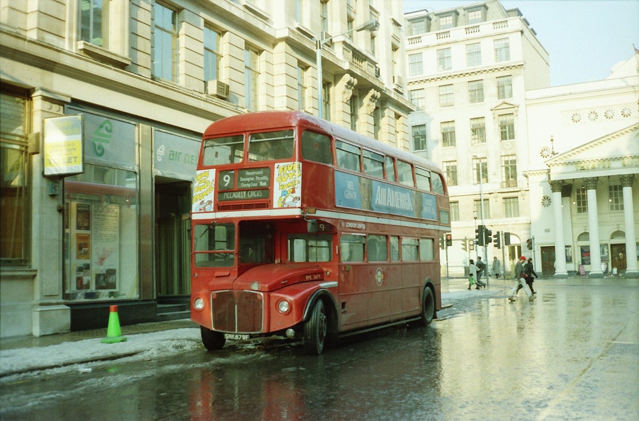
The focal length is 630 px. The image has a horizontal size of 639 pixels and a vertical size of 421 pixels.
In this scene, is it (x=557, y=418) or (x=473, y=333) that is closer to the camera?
(x=557, y=418)

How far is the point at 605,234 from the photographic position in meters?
56.4

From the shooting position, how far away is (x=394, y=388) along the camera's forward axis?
7.85 metres

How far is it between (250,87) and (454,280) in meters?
34.7

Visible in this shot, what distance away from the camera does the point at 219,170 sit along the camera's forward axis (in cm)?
1148

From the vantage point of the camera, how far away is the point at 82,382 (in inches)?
341

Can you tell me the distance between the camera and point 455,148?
65.2m

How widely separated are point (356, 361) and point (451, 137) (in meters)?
58.2

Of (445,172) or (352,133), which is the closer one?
(352,133)

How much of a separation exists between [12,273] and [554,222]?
172ft

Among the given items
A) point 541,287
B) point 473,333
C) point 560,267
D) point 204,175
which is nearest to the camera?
point 204,175

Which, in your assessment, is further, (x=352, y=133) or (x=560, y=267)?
(x=560, y=267)

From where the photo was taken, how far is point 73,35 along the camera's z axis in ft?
49.8

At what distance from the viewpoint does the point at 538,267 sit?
58812 mm

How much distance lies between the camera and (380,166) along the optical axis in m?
13.8

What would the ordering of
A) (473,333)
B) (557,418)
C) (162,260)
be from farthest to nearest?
1. (162,260)
2. (473,333)
3. (557,418)

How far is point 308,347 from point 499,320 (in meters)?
7.92

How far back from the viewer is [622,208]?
2228 inches

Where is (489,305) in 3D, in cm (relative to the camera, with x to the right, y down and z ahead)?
(619, 345, 2295)

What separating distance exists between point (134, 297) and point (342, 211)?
24.2ft

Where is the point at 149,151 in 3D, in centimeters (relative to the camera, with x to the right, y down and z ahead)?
(-471, -165, 1752)

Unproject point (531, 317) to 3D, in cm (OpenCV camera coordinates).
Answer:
(581, 294, 1730)

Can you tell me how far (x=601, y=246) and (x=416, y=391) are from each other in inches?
2143
